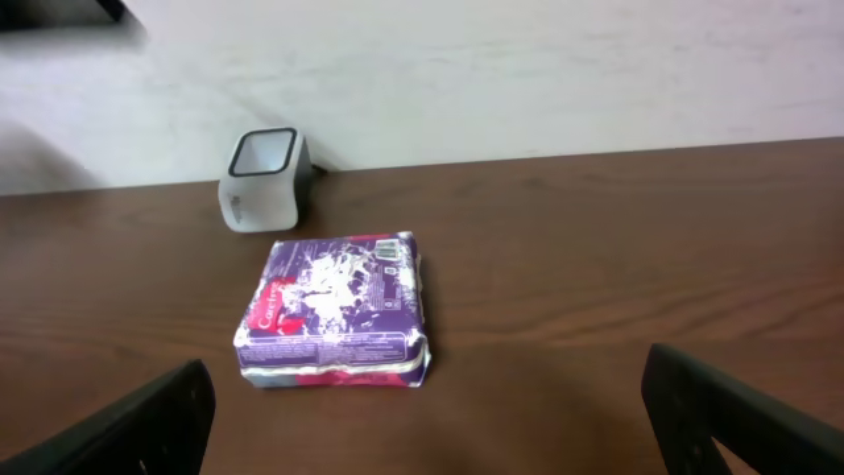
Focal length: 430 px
How far is it, along the gripper's heading, from the fingertips to the white barcode scanner?
Answer:
~37.8 centimetres
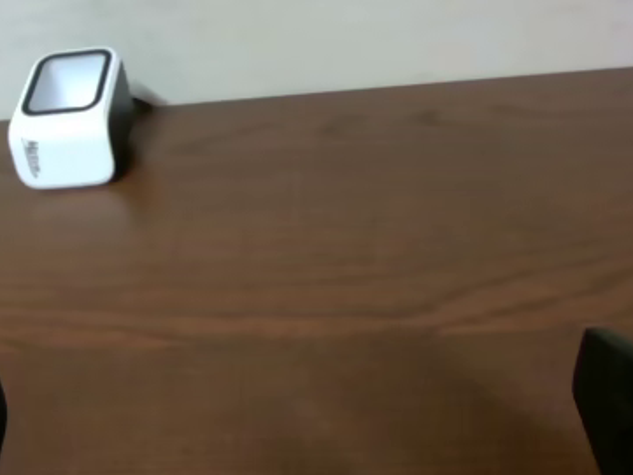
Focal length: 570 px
How far is it, along the gripper's heading, from the fingertips to the white barcode scanner?
Answer:
~37.6 centimetres
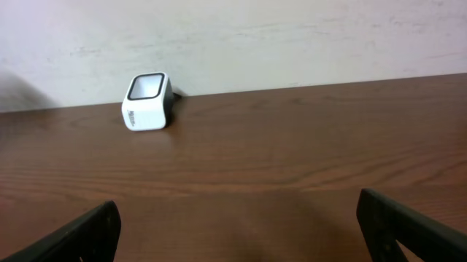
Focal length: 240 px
How far is it, along the gripper's heading, from the fingertips to the white barcode scanner?
Answer:
~37.7 centimetres
